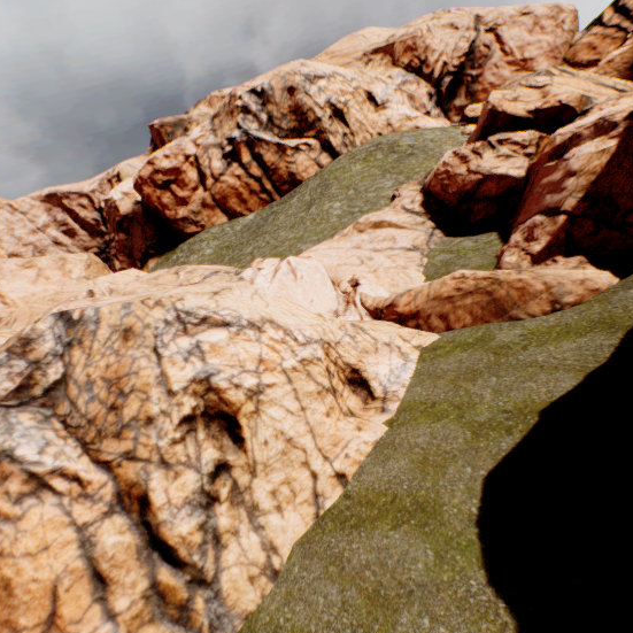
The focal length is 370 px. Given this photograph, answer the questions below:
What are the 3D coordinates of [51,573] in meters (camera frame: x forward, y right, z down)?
(6.54, -4.94, 4.79)

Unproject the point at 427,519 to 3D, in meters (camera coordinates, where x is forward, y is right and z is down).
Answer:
(7.27, 2.22, 4.06)

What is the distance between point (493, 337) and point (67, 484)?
460 inches

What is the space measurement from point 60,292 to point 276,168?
27.4m

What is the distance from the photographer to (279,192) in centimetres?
4633

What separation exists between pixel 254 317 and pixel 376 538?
235 inches

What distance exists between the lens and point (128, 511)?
23.2 ft

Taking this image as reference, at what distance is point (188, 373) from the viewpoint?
8.35 m

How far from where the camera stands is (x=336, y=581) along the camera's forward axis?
7064 mm

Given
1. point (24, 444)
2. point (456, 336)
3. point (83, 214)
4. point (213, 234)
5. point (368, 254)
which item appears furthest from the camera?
point (83, 214)

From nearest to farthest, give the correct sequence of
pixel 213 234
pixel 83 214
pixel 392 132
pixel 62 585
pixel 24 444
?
pixel 62 585 → pixel 24 444 → pixel 213 234 → pixel 392 132 → pixel 83 214

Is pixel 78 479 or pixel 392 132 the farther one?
pixel 392 132

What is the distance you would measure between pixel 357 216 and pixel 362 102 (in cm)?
3119

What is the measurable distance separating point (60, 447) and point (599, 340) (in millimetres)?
12900

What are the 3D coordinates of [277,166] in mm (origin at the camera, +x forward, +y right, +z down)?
(45321, -4805, -18316)

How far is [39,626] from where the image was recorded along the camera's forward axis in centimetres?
633

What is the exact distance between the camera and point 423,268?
1941 cm

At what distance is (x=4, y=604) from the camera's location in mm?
6424

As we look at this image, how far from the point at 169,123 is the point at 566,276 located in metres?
69.0

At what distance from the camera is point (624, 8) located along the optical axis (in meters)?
52.2

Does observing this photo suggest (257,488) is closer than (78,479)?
No

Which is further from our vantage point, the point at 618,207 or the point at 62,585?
the point at 618,207

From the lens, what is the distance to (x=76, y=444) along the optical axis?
793 cm
